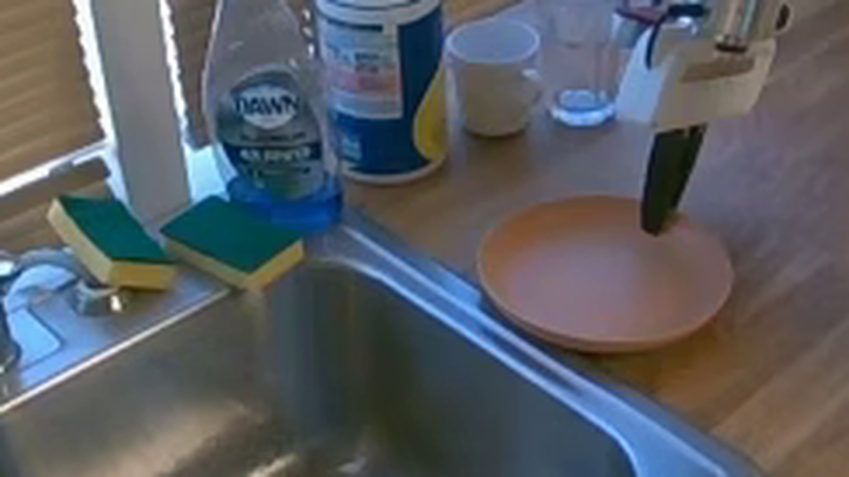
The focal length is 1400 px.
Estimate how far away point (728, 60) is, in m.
1.122
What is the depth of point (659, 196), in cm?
113.1
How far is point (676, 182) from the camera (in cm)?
113.0
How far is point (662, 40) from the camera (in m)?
1.033
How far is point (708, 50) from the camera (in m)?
1.074
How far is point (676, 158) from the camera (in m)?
1.113
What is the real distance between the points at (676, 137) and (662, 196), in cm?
5.4
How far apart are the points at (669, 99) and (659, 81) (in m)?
0.024
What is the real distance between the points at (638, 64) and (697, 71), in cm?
6.4
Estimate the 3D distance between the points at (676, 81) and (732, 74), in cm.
10.1
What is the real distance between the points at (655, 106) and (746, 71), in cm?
15.2
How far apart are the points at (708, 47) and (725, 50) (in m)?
0.020
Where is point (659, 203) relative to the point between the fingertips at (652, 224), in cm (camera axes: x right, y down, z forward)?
0.4, -1.8, -1.7
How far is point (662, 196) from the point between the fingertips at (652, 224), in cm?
3.2
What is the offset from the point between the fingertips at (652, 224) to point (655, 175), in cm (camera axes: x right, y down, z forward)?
0.0, -4.1, -2.1
